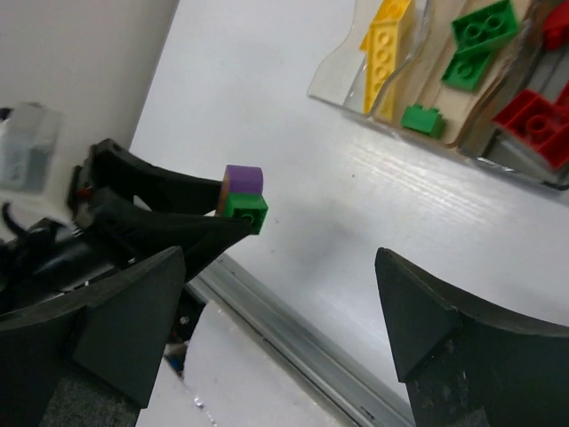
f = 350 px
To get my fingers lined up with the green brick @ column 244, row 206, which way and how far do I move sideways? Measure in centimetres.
Left by 3 centimetres.
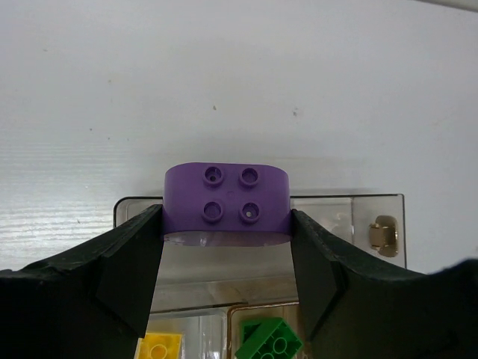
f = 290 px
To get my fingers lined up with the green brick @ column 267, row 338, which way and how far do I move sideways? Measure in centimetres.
Right by 3 centimetres.
